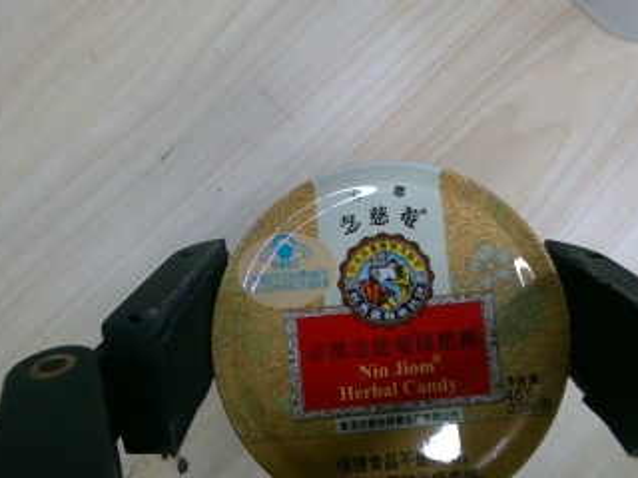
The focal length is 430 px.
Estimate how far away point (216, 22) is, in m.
0.180
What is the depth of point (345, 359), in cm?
7.6
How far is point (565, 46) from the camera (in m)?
0.180
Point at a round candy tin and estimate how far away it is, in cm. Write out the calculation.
Position in the image: (389, 329)
Endpoints: (216, 320), (567, 320)
Apparent span = 567 - 216 = 351 px
True span ~ 6.3 cm
Depth = focal length * true span / apparent span = 430 * 6.3 / 351 = 7.7 cm
